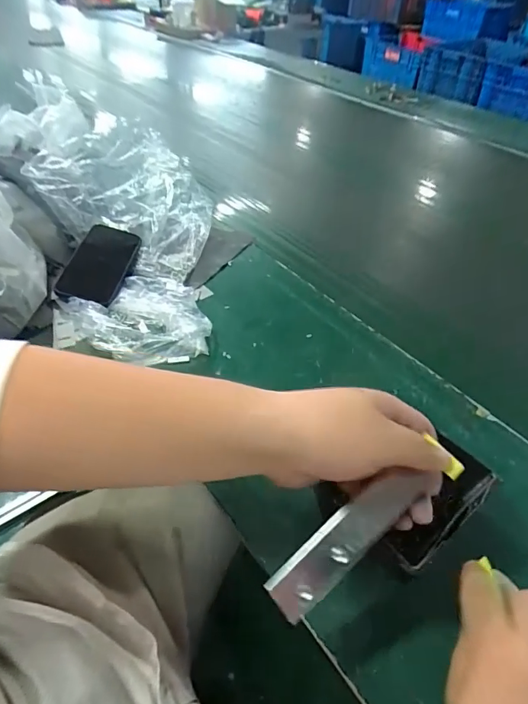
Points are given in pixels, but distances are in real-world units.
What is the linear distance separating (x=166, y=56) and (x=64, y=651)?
2791 millimetres

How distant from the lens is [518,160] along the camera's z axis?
1138mm

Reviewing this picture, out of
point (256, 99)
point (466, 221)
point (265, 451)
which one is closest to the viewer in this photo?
point (265, 451)

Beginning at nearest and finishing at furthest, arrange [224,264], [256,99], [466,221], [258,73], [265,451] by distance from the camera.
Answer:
[265,451] < [224,264] < [466,221] < [256,99] < [258,73]

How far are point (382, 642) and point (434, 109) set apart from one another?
1.465 m

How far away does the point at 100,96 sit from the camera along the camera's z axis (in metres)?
1.642

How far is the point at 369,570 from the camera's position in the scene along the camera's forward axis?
0.337 m

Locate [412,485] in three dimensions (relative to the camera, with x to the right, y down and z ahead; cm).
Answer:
(9.8, 8.8, 28.0)

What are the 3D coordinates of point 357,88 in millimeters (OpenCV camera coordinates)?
(322, -910, 1459)

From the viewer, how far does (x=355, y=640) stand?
307mm

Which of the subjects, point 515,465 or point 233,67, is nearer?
point 515,465

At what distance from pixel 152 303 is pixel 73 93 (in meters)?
1.711

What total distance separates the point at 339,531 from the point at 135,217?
1.909ft

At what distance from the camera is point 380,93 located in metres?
1.426

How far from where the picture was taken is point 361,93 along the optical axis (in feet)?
4.611

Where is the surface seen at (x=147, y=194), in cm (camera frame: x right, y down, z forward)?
(-19.1, -26.0, 69.6)

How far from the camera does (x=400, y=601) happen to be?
0.324 meters

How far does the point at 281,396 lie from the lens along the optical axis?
274mm

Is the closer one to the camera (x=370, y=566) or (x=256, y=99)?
(x=370, y=566)

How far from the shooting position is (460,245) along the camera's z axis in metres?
1.189

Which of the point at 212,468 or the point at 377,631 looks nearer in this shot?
the point at 212,468

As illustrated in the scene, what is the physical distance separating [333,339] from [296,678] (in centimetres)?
79.5

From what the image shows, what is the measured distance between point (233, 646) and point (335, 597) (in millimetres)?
764
